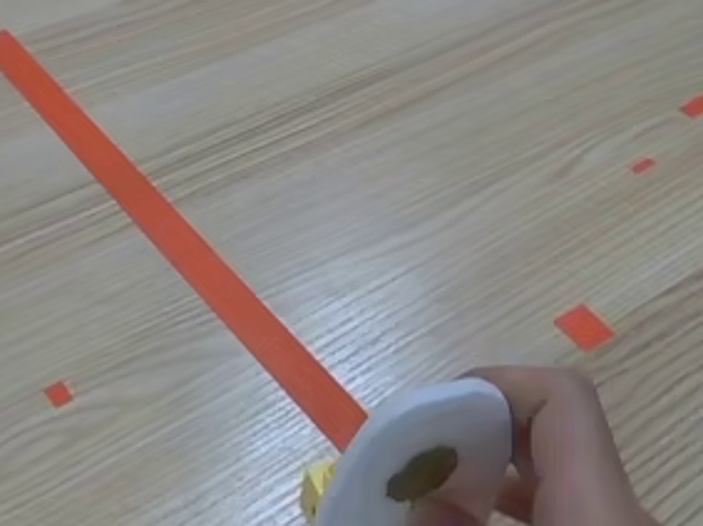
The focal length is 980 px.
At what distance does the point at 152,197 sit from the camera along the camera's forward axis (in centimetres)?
44.2

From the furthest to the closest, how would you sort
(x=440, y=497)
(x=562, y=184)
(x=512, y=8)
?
1. (x=512, y=8)
2. (x=562, y=184)
3. (x=440, y=497)

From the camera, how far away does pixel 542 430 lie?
0.27m

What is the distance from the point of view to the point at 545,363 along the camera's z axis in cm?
40.1

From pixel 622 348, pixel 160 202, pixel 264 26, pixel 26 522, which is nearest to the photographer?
pixel 26 522

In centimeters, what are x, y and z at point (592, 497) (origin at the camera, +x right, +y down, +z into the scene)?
(5.9, 5.8, 24.6)

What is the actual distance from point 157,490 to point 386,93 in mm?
261

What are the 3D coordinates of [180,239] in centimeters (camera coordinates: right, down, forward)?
(-7.6, -1.0, 42.6)

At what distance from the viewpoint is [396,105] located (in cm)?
51.1

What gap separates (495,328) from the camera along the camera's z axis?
412mm

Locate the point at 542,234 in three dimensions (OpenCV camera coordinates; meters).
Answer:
(0.085, -0.012, 0.455)

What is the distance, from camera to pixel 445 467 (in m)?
0.27

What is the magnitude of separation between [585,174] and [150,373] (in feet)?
0.78

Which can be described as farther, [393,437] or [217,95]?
[217,95]

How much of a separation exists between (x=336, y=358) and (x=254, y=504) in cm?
7.4

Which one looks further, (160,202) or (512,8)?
(512,8)

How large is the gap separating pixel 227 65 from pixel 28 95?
105 millimetres

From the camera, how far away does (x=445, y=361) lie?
39.6cm

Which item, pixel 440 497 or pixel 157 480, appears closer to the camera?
pixel 440 497

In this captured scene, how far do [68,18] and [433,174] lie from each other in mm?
224

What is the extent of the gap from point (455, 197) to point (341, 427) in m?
0.15

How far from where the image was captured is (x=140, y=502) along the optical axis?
0.33m

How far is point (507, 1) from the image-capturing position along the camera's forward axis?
594mm
